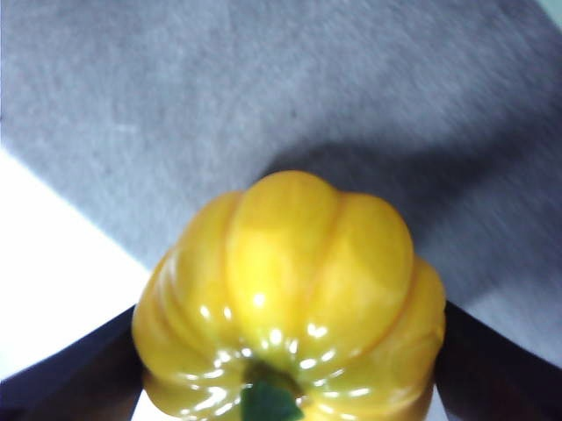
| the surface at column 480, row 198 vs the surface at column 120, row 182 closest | The surface at column 480, row 198 |
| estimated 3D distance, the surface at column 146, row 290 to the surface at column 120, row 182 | 0.068 m |
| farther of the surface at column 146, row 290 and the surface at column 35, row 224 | The surface at column 35, row 224 |
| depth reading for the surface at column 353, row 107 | 0.120 m |
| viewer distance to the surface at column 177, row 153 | 0.137 m |
